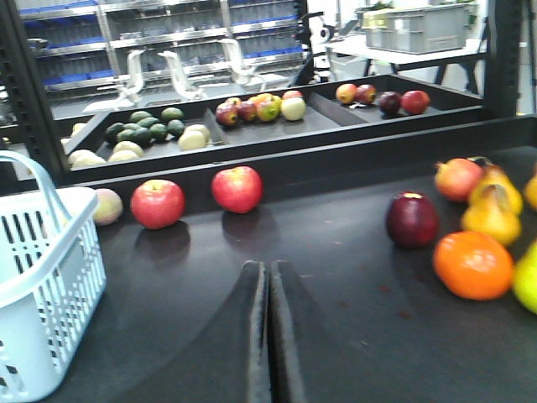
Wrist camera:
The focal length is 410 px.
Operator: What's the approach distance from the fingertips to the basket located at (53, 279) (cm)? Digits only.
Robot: 29.2
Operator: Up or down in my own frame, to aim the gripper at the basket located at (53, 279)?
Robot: down
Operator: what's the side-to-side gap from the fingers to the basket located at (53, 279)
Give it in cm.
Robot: 22.7 to the left
